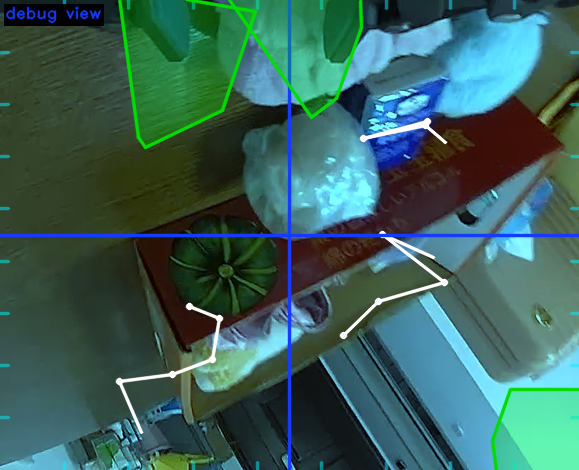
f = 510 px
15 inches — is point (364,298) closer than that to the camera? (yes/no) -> No
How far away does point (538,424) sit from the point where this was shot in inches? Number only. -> 101.8
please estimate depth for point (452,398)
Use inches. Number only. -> 119.6
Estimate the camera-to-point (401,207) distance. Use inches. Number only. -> 11.7
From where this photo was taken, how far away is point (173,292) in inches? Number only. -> 9.9
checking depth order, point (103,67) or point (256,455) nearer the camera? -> point (103,67)
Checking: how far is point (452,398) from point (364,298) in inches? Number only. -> 113.4
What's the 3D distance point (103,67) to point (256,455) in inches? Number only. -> 185.9
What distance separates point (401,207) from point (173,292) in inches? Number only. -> 5.5
